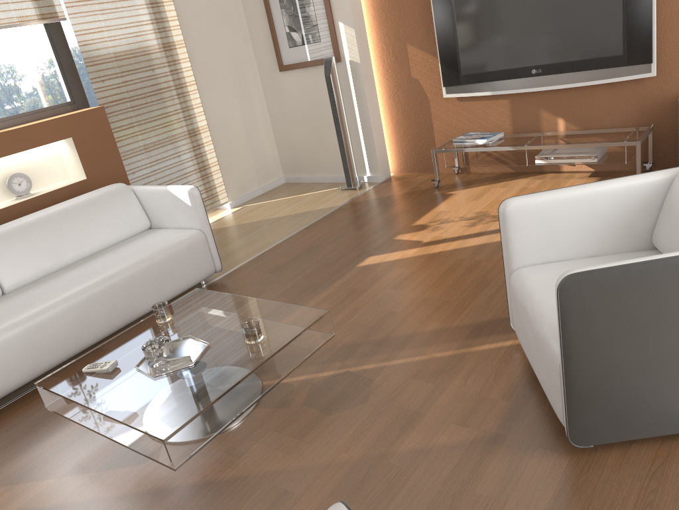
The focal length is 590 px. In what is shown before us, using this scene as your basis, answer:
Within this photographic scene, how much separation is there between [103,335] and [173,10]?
3.02m

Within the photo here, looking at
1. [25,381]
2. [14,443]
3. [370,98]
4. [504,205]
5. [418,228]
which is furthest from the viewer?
[370,98]

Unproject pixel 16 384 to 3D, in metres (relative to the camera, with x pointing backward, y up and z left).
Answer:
(-2.94, -0.65, 1.61)

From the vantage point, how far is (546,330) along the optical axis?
1.94 meters

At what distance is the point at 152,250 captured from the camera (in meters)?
3.59

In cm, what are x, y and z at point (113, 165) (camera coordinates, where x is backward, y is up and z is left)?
(-455, 70, 175)

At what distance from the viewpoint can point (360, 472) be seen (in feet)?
6.63

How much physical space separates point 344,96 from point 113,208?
7.75 ft

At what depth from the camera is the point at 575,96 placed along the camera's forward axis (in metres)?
4.39

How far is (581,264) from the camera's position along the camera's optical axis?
7.52 ft

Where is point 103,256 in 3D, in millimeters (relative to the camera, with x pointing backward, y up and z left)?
(-3696, -10, 1482)

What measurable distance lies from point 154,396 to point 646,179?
2.03 meters

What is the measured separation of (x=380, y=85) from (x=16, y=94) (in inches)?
116

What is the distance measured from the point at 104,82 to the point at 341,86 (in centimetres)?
199

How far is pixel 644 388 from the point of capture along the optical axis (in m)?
1.76

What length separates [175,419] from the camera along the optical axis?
6.58ft

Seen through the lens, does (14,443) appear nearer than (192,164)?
Yes

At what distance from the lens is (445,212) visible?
4.33 meters

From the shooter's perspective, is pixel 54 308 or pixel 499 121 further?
pixel 499 121

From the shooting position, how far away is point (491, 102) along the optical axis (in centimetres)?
480

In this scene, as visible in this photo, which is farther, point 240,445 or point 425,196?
point 425,196

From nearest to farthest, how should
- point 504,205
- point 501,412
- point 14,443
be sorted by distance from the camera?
point 501,412 → point 504,205 → point 14,443

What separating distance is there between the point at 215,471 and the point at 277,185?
13.8 ft
